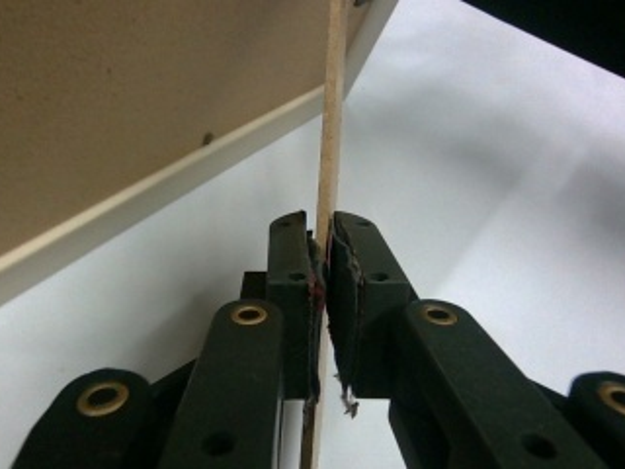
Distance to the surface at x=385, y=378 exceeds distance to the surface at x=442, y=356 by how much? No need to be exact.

About 2 centimeters further away.

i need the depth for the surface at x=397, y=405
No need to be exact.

8 centimeters, roughly.

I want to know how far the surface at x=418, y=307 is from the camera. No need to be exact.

I'd say 8 centimeters.

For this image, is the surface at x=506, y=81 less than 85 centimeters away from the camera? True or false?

true

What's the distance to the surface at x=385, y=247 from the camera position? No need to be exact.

I'd say 9 centimeters.

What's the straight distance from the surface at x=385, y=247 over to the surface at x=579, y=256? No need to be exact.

Straight line: 20 centimeters.

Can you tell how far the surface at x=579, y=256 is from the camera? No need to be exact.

I'd say 24 centimeters.

